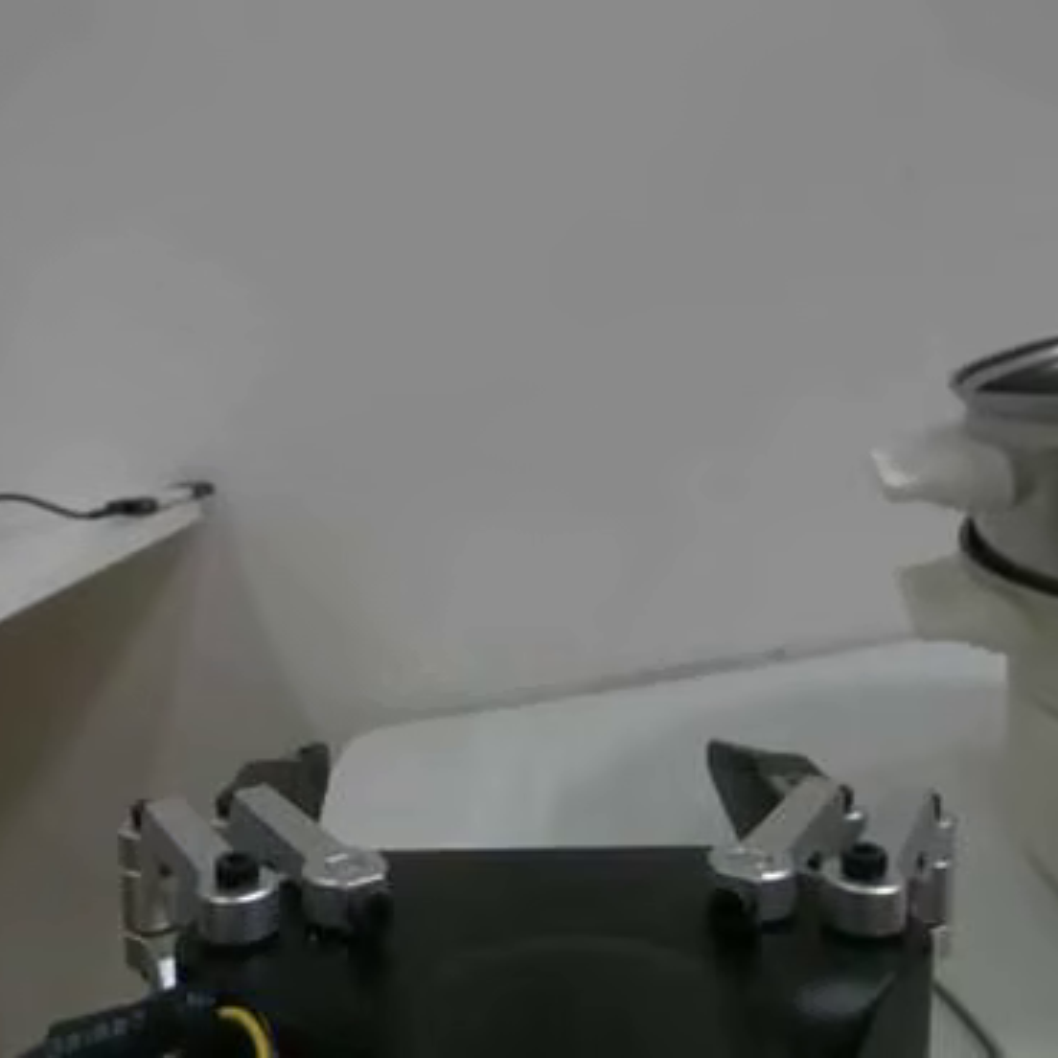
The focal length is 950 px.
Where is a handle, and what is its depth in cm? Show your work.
Location: (938, 467)
Edges: (872, 454), (1017, 476)
Apparent size = sqrt((1017 - 872)**2 + (476 - 454)**2) = 147 px
Physical size ~ 5.7 cm
Distance from the camera = focal length * physical size / apparent size = 950 * 5.7 / 147 = 36.8 cm
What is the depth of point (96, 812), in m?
0.833
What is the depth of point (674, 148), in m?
0.659
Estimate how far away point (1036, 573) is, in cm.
35.2
